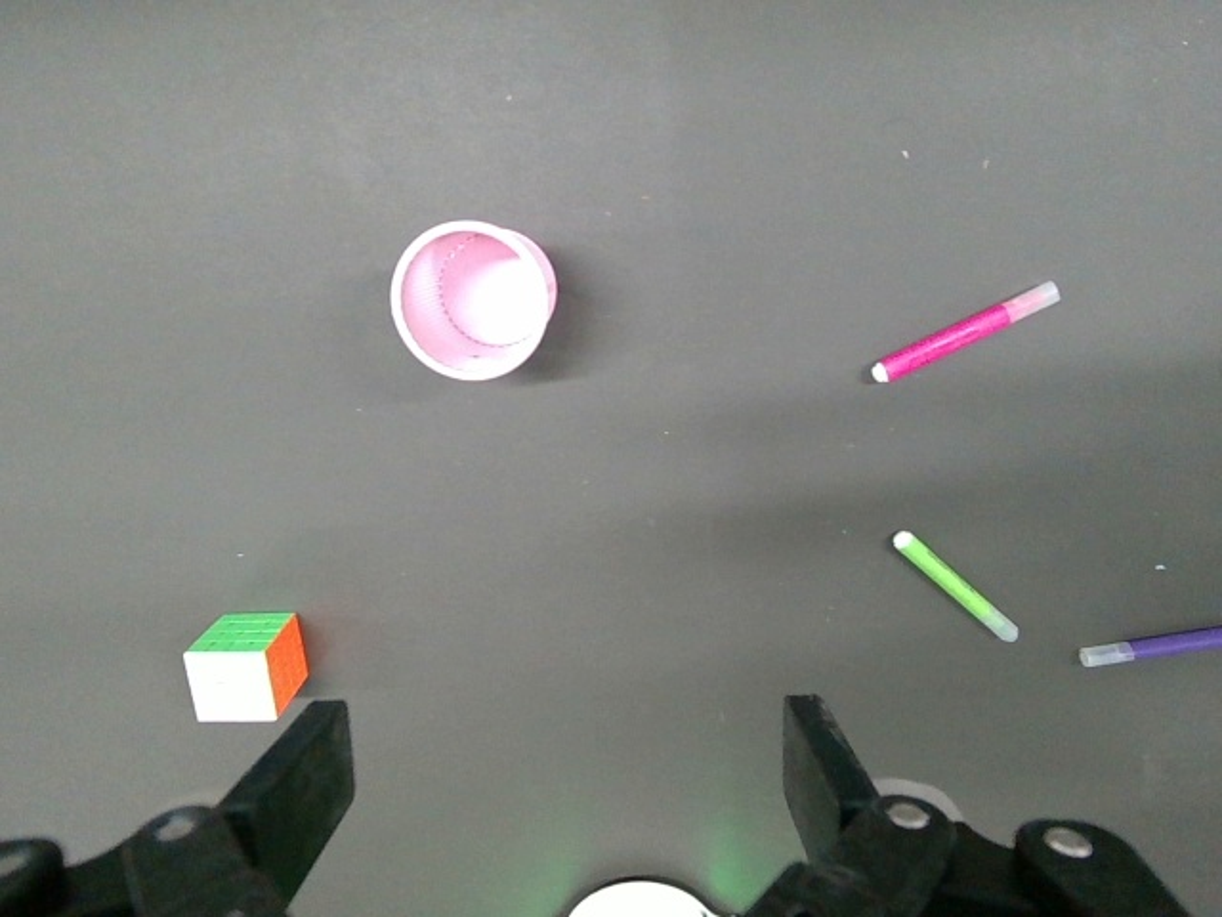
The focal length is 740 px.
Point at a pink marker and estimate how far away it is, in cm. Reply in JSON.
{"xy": [999, 316], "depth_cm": 51.2}
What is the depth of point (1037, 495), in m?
0.56
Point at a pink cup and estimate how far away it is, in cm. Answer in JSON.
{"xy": [472, 287], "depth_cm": 51.2}
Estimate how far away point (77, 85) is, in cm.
47.8
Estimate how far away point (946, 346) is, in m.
0.52
